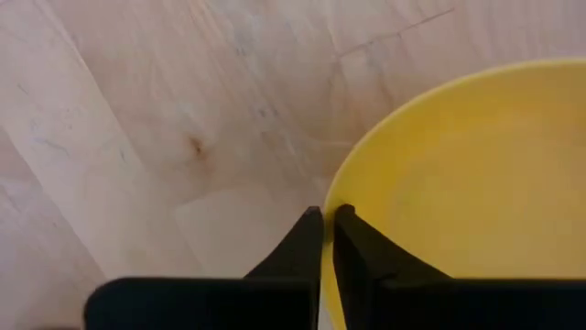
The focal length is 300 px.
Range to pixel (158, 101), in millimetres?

121mm.

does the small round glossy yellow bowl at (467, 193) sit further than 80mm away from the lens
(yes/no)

Yes.

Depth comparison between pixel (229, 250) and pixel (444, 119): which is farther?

Pixel (229, 250).

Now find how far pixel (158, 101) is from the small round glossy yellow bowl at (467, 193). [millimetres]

138mm.

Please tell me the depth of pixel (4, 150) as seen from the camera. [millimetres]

129mm.

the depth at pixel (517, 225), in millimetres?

133mm.

